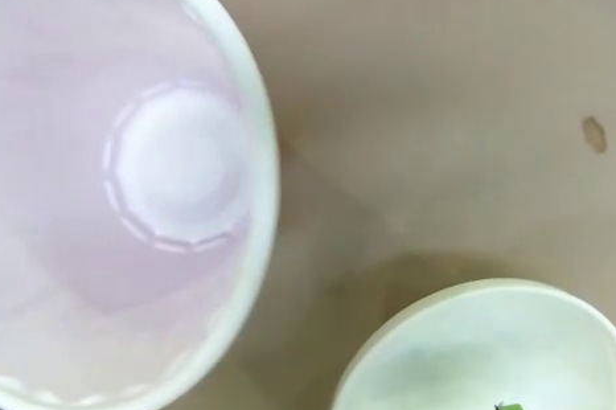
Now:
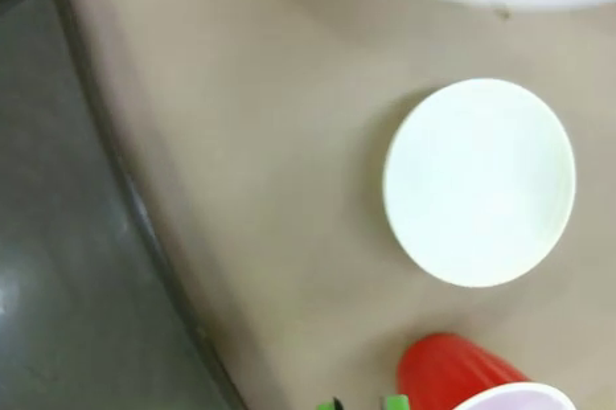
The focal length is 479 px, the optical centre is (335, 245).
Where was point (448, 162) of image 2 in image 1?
[483, 378]
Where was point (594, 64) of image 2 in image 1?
out of view
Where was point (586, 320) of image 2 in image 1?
out of view
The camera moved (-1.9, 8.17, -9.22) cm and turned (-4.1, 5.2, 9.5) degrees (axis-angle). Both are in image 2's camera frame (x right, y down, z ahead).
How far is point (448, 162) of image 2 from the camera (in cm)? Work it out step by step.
In image 1: (483, 378)
Lens distortion: too large to triangulate
Depth ≈ 28.3 cm
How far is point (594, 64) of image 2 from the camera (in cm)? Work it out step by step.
In image 1: out of view, so can't triangulate
Depth ≈ 30.9 cm
